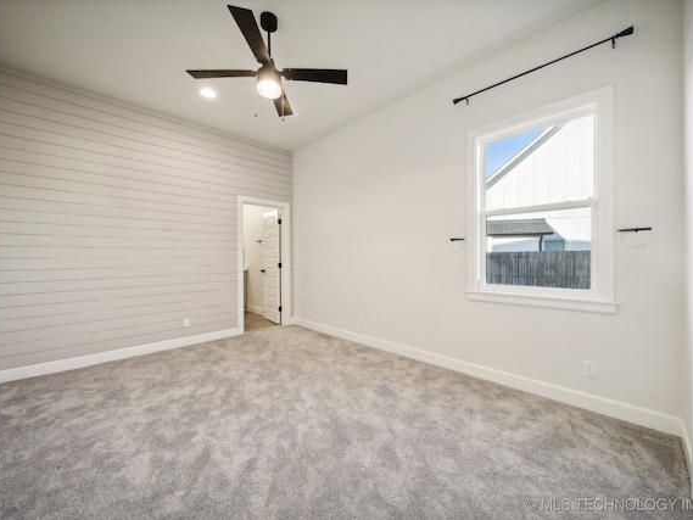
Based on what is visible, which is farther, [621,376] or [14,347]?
[14,347]

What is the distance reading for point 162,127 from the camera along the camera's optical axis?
3783 millimetres

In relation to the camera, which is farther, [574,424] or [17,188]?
[17,188]

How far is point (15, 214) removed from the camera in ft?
9.67

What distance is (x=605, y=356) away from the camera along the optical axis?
2044 mm

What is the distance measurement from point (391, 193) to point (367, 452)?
268cm

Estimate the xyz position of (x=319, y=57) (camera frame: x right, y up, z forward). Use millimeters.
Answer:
(-242, 1901, 2696)

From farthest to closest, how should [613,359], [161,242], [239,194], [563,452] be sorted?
[239,194] > [161,242] > [613,359] > [563,452]

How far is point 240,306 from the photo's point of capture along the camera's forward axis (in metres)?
4.45

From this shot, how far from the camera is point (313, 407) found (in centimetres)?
228

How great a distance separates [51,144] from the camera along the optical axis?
3117 millimetres

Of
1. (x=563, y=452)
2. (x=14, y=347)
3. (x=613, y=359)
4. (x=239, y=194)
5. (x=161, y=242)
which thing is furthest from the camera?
(x=239, y=194)

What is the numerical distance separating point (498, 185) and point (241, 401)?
9.86ft

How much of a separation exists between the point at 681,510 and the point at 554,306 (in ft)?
4.21

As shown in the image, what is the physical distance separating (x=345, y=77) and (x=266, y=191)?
2.85 metres

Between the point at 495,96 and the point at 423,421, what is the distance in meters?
2.87

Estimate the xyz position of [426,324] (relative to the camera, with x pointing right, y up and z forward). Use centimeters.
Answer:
(90, -72, 314)

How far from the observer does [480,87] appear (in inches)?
106

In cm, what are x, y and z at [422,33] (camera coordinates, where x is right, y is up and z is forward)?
(64, 190, 237)

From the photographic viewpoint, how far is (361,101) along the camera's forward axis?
3.44m

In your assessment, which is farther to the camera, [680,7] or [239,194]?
[239,194]

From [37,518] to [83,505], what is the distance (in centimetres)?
16

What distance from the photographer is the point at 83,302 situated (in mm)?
3272
